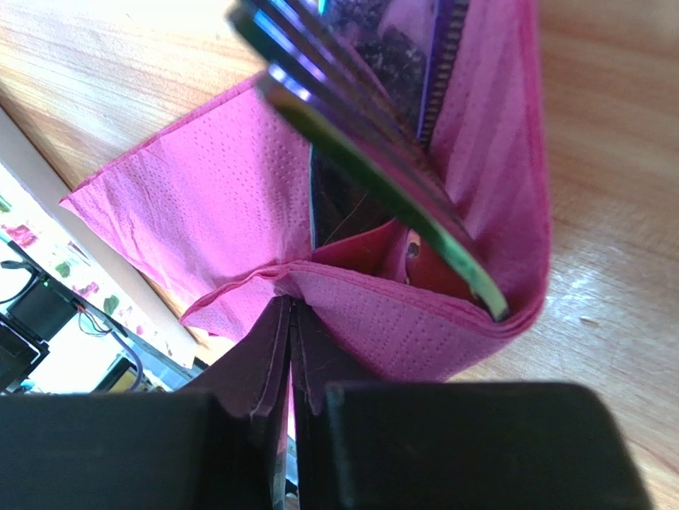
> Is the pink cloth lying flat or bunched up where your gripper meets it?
Bunched up and folded
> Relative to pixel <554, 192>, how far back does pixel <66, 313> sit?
17.8 inches
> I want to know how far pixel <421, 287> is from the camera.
3.7 inches
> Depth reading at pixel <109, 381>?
42.1 inches
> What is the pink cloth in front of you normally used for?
It is normally used for wiping and cleaning surfaces.
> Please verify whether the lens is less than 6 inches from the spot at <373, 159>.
yes
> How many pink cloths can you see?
One pink cloth
